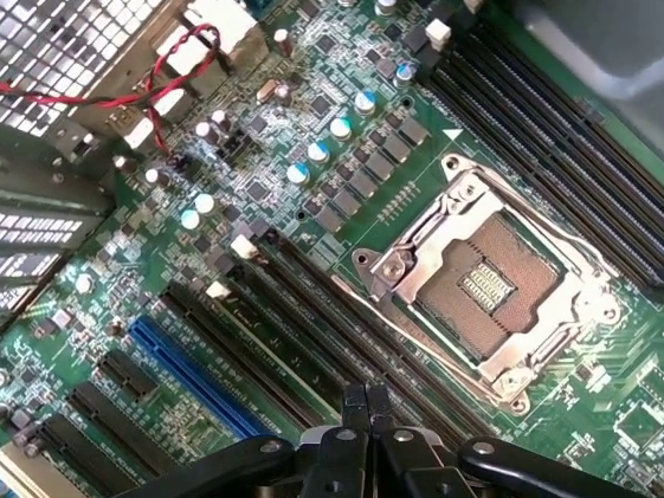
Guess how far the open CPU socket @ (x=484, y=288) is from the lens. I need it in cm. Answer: Around 20.0cm.
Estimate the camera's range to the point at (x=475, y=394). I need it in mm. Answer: Around 200mm.
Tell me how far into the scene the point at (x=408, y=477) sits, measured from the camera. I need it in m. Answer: Around 0.089m.
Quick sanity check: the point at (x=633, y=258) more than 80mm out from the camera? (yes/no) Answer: Yes.
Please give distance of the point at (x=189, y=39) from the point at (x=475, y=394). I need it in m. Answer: Around 0.184m.
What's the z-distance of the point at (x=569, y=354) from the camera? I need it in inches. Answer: Around 7.9in.
